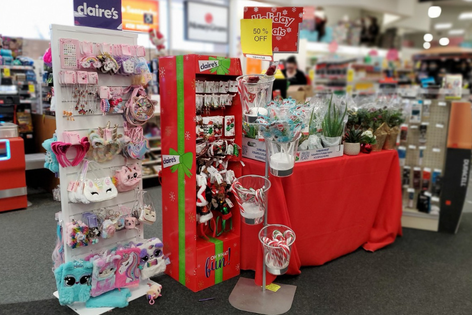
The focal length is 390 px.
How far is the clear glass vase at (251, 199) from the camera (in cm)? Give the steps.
Opposite edges: (251, 174), (251, 225)
Physical span ≈ 33.2 cm
Apparent span = 225 - 174 = 51 px
Depth = focal length * physical span / apparent span = 390 * 33.2 / 51 = 253.9 cm
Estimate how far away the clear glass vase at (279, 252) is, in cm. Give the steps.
Opposite edges: (276, 224), (276, 275)
Physical span ≈ 34.6 cm
Apparent span = 275 - 224 = 51 px
Depth = focal length * physical span / apparent span = 390 * 34.6 / 51 = 264.6 cm
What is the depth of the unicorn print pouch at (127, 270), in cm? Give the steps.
Opposite edges: (129, 247), (129, 288)
Physical span ≈ 27.3 cm
Apparent span = 288 - 247 = 41 px
Depth = focal length * physical span / apparent span = 390 * 27.3 / 41 = 259.7 cm
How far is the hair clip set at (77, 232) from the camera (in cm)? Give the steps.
Opposite edges: (74, 219), (74, 248)
Physical span ≈ 18.1 cm
Apparent span = 248 - 219 = 29 px
Depth = focal length * physical span / apparent span = 390 * 18.1 / 29 = 243.4 cm
